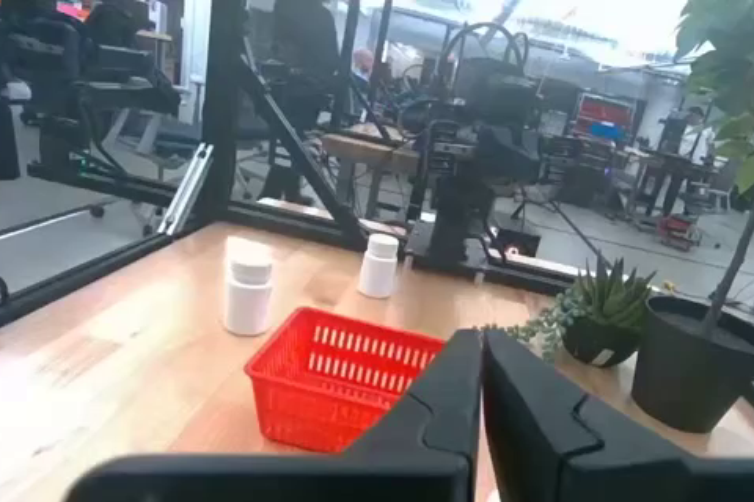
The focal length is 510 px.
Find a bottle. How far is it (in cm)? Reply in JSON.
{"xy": [248, 256], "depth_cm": 46.6}
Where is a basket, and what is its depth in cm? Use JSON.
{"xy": [336, 366], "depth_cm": 42.8}
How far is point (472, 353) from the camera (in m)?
0.09
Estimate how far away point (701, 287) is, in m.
3.93
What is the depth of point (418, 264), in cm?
76.7
